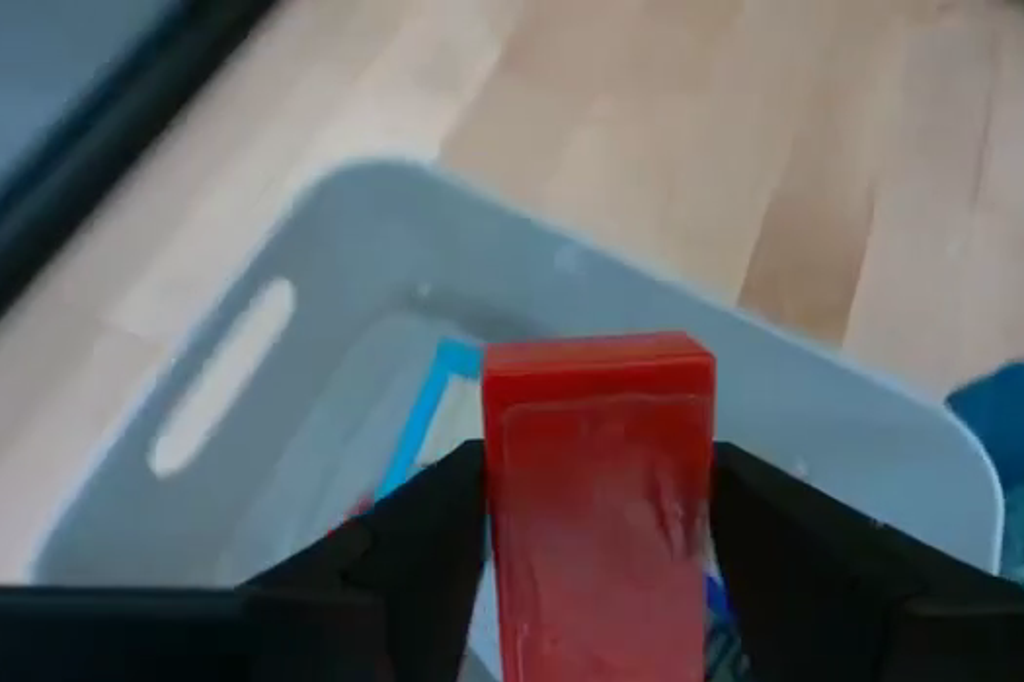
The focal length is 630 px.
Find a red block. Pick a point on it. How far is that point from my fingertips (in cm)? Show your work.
Where the fingertips would meet: pixel (594, 467), depth ≈ 11.0 cm
Red block: pixel (597, 402), depth ≈ 8.6 cm
Ahead = object depth - fingertip depth = 8.6 - 11.0 = -2.4 cm
Right of the fingertips ≈ -0.2 cm
Down from the fingertips ≈ -1.3 cm
Total distance = sqrt(ahead^2 + right^2 + down^2) = sqrt((-2.4)^2 + (-0.2)^2 + (-1.3)^2) = 2.7 cm
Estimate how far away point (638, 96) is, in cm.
29.5
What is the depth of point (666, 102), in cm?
29.6
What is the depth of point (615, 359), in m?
0.086
